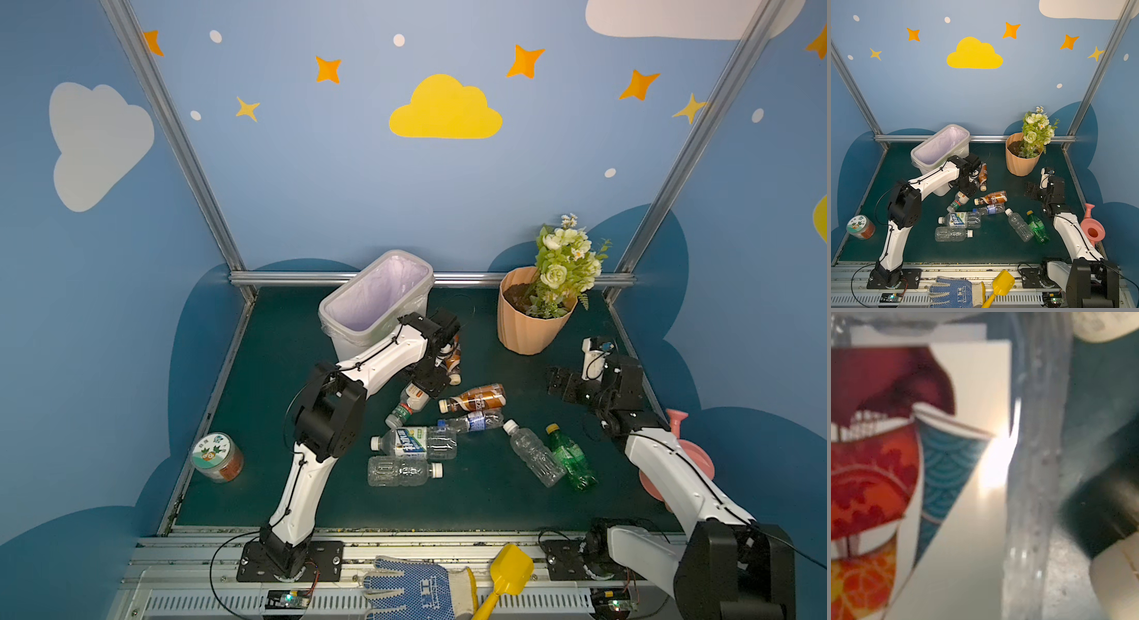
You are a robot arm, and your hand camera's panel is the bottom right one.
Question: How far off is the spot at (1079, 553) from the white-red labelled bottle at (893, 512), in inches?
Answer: 3.6 in

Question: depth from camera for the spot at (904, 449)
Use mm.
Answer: 70 mm

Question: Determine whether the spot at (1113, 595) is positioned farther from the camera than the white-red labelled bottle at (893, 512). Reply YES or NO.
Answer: YES

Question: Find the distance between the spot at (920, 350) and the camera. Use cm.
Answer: 6.5 cm

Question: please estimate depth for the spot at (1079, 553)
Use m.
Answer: 0.151 m

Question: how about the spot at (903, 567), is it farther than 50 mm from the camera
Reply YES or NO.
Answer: YES

